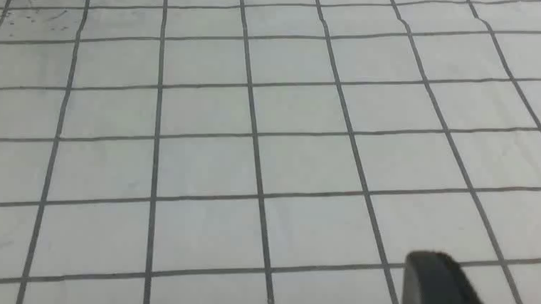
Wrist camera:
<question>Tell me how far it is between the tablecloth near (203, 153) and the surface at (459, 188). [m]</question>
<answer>0.120 m</answer>
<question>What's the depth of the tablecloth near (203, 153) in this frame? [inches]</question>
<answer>12.1 in</answer>
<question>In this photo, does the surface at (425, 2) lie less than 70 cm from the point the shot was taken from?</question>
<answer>yep</answer>
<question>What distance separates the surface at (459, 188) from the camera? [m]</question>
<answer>0.300 m</answer>
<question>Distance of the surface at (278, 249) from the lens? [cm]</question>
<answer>26.9 cm</answer>
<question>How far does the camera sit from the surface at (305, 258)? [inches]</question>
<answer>10.5 in</answer>
